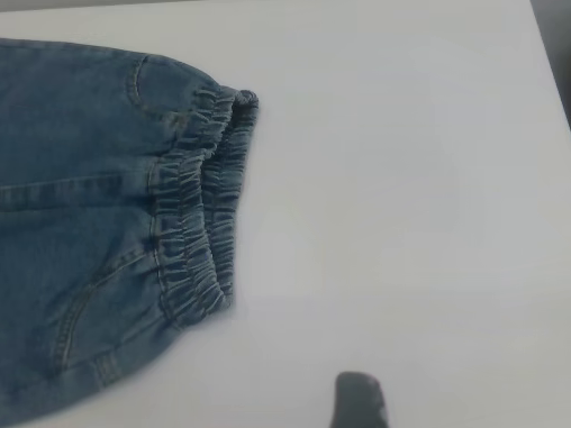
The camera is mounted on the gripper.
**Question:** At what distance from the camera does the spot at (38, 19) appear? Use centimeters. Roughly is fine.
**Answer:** 75 cm

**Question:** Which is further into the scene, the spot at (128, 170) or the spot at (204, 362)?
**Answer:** The spot at (128, 170)

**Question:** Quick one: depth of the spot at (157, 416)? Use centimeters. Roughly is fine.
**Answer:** 44 cm

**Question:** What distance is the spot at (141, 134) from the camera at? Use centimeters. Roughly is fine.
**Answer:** 59 cm

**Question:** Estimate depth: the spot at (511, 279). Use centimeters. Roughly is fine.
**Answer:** 49 cm

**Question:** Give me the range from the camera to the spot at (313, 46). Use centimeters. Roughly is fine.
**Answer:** 67 cm

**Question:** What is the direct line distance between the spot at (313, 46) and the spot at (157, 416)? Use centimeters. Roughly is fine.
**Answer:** 39 cm

